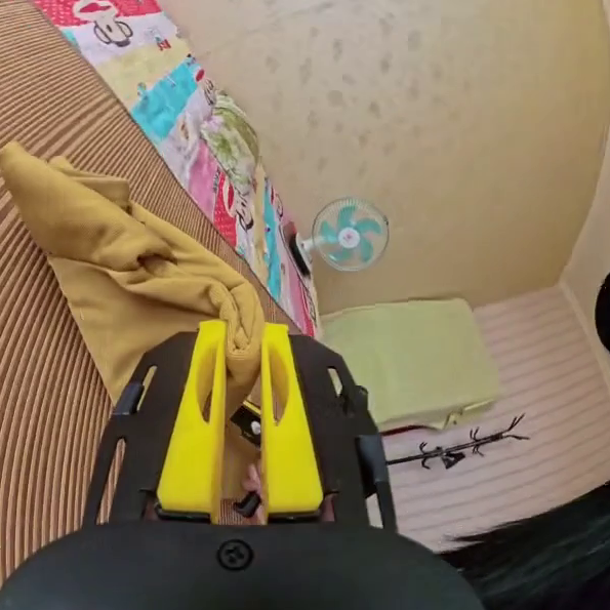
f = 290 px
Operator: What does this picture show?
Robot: A gripper with yellow jaws holds a mustard-colored cloth over a brown striped surface, in a room with a fan, a colorful printed fabric and a pale green covered object.
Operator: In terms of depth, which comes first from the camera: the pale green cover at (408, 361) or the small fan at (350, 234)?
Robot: small fan
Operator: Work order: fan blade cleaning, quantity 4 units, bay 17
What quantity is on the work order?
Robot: 4 units
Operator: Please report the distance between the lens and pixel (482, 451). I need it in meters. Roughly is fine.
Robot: 2.1
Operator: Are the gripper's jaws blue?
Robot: No, the gripper's jaws are yellow.
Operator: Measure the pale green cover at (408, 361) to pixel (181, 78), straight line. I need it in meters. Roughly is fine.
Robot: 2.5
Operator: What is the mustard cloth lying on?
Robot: The mustard cloth is lying on a brown striped surface.
